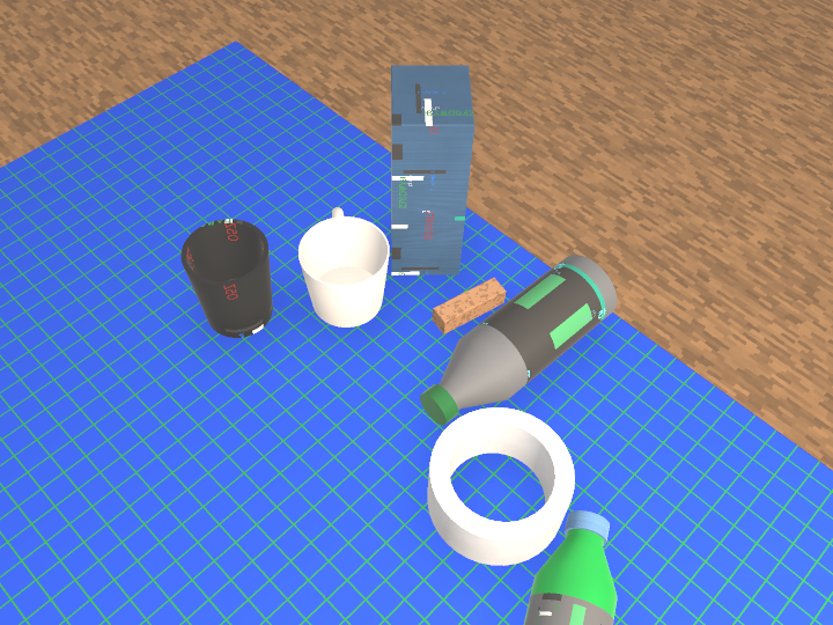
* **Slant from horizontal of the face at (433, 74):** 0 deg
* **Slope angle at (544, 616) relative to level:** 40 deg
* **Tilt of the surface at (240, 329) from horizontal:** 86 deg
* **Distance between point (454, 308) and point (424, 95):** 18.3 centimeters
